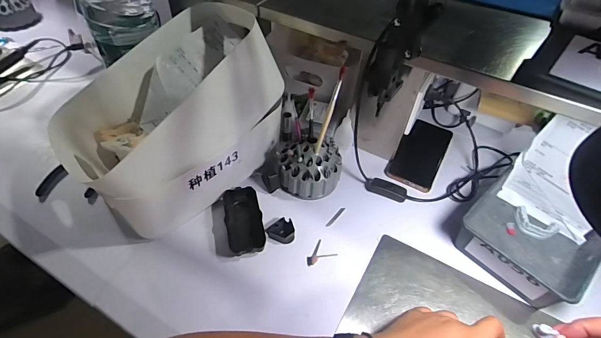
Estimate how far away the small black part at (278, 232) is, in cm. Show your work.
Opposite edges: (265, 230), (294, 230)
Actual size ≈ 4.5 cm
Size in pixels = 294 - 265 = 29 px
Focal length ≈ 340 px
Depth = focal length · actual size / size in pixels = 340 · 4.5 / 29 = 52.8 cm
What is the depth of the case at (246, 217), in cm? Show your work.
Opposite edges: (237, 187), (249, 253)
Actual size ≈ 10.1 cm
Size in pixels = √((249 - 237)² + (253 - 187)²) = 67 px
Depth = focal length · actual size / size in pixels = 340 · 10.1 / 67 = 51.3 cm
